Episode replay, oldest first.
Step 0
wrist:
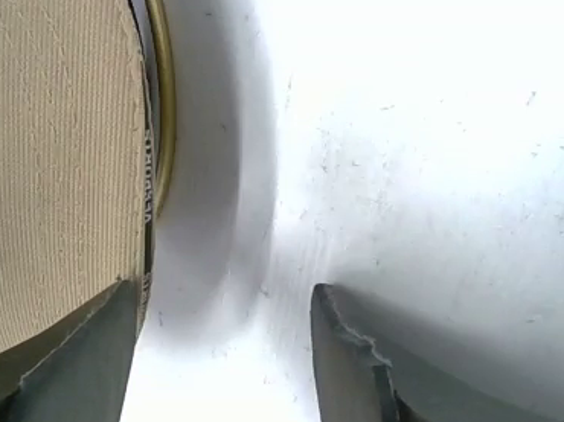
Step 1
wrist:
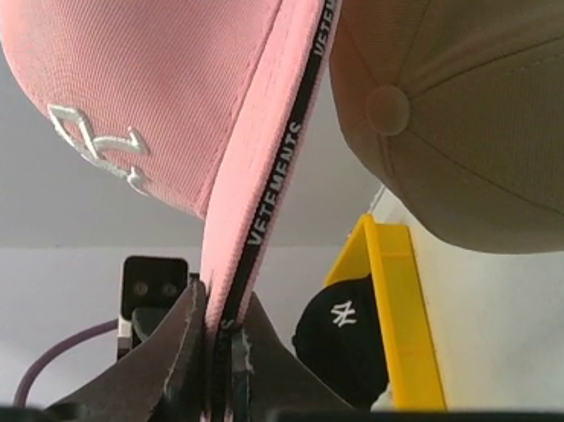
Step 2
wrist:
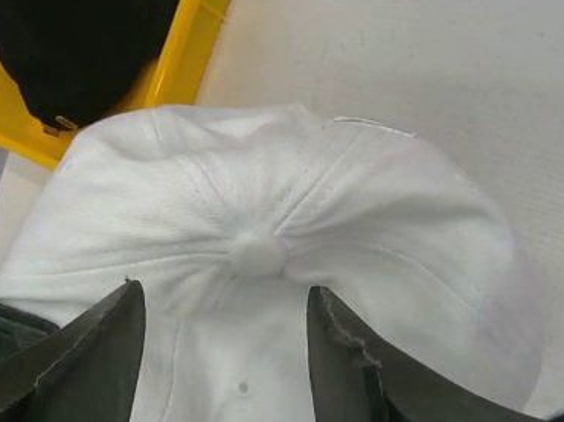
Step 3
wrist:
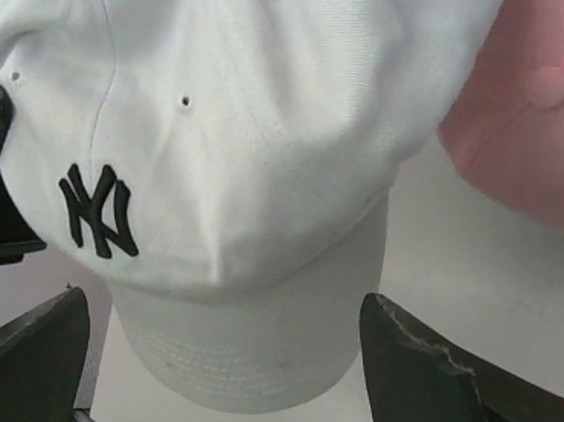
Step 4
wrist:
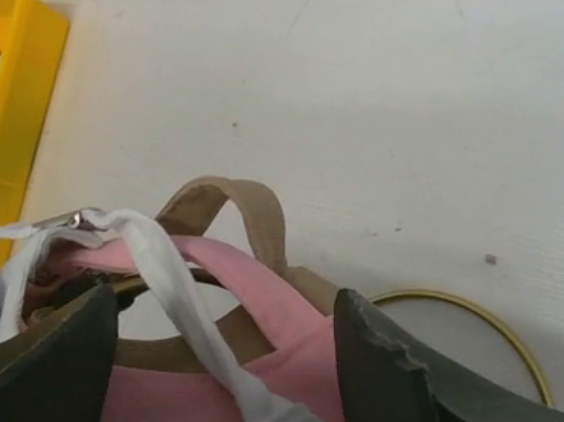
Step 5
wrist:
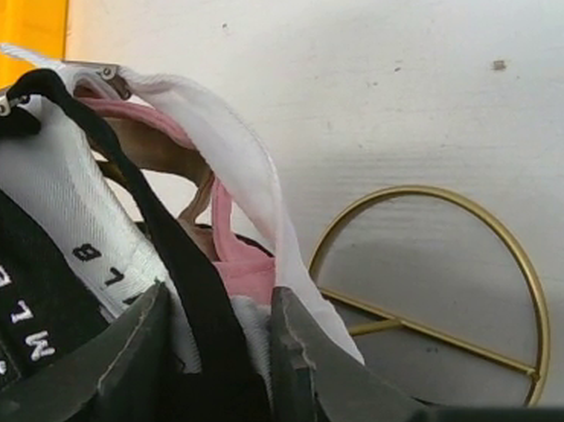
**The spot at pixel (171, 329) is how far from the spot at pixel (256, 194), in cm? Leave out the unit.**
4.4

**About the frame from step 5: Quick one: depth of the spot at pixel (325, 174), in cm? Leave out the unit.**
35.4

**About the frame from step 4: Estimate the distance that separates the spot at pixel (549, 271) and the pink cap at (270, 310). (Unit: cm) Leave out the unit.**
19.8

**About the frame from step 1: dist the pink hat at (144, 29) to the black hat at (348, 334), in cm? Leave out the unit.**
70.1

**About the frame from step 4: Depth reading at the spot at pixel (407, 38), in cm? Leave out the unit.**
37.2

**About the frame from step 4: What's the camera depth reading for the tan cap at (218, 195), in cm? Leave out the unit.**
19.7

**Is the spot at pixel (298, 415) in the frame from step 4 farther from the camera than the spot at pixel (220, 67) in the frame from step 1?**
Nope

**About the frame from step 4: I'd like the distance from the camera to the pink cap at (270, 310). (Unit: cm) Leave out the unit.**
16.2

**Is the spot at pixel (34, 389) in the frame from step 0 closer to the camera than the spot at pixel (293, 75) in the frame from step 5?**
Yep

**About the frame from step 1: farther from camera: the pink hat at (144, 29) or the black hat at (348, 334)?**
black hat

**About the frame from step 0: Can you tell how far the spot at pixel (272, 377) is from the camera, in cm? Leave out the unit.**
17.5

